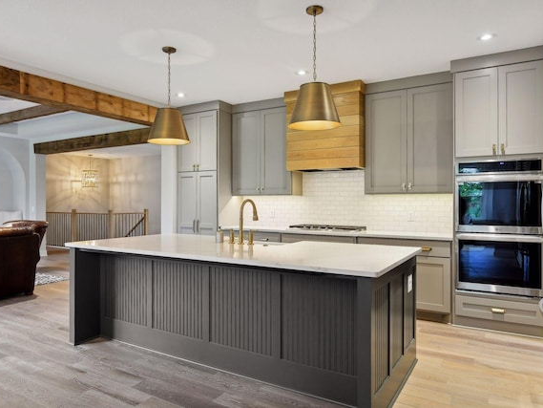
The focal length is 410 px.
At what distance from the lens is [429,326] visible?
426cm

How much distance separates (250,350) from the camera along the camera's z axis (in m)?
2.90

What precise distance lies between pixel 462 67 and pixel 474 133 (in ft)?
2.28

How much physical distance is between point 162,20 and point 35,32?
3.87ft

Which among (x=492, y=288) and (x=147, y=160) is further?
(x=147, y=160)

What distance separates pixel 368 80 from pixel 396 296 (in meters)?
3.02

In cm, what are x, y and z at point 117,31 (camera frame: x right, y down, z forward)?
(-134, -150, 352)

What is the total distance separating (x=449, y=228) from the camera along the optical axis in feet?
15.7

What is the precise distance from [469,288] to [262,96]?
3476mm

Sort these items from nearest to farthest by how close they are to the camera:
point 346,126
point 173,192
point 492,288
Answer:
point 492,288, point 346,126, point 173,192

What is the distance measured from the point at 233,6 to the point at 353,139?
235cm

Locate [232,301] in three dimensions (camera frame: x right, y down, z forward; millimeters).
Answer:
(-285, 708, 2963)

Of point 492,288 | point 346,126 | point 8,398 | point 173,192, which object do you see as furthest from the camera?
point 173,192

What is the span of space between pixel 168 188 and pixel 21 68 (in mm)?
2594

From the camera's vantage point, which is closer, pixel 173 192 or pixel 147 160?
pixel 173 192

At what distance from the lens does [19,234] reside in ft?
17.5

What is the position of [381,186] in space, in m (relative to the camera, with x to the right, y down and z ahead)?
(1.31, -0.21, 4.93)

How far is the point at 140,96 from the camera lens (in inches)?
222

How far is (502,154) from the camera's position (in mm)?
4052

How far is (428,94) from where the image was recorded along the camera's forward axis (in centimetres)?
465

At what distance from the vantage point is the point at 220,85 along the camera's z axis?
511 cm

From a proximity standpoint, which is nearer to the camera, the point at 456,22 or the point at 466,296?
the point at 456,22

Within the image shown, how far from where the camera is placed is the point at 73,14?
10.5ft
